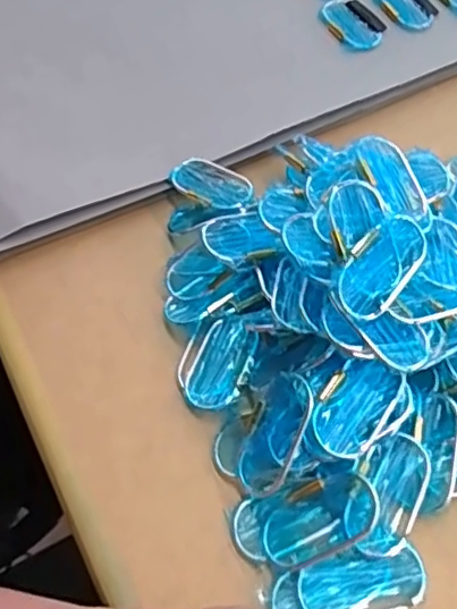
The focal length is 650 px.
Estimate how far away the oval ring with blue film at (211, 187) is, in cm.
42.7
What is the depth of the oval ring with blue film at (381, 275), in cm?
32.3
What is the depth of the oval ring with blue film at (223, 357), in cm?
36.1
